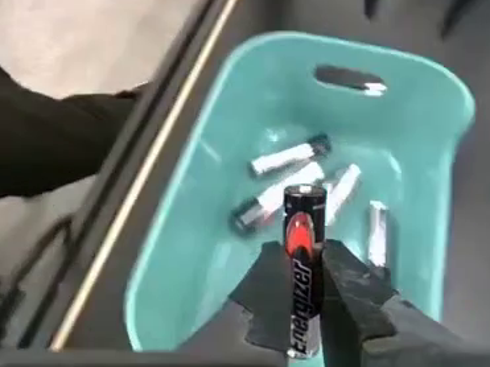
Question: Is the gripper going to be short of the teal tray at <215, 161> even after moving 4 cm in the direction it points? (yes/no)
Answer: yes

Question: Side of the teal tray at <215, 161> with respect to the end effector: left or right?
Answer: left

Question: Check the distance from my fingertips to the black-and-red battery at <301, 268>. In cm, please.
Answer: 1.8

